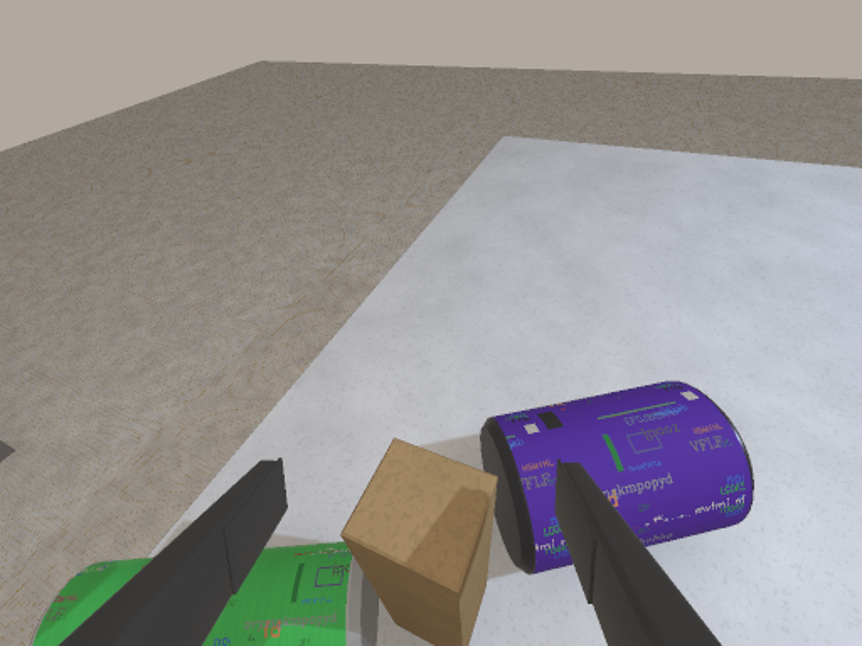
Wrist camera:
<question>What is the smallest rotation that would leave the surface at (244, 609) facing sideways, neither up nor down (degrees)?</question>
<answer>83</answer>
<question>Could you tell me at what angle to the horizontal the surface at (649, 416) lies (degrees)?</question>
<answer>7</answer>
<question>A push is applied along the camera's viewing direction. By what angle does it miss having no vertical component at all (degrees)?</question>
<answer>44</answer>
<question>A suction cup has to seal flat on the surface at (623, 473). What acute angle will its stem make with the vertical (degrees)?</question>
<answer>27</answer>
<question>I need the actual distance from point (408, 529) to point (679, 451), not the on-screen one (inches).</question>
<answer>5.2</answer>
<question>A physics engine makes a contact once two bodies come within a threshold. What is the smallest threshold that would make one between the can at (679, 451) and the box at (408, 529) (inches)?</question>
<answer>0.5</answer>
